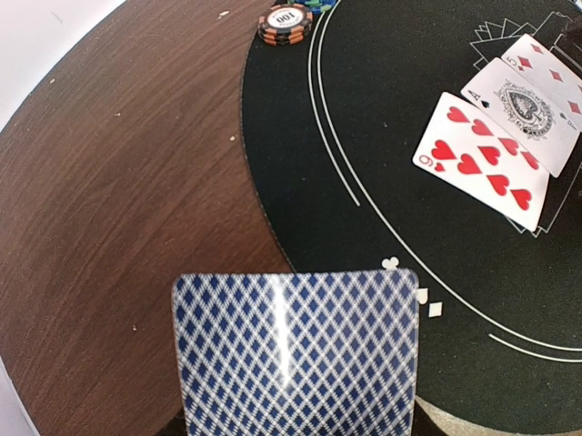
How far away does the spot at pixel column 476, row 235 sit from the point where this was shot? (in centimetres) 15 centimetres
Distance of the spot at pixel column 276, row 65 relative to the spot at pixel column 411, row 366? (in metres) 0.20 metres
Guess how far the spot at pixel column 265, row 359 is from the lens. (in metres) 0.06 metres
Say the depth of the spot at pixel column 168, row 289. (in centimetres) 16 centimetres
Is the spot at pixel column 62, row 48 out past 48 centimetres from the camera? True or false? false
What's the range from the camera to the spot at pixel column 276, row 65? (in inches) 8 inches
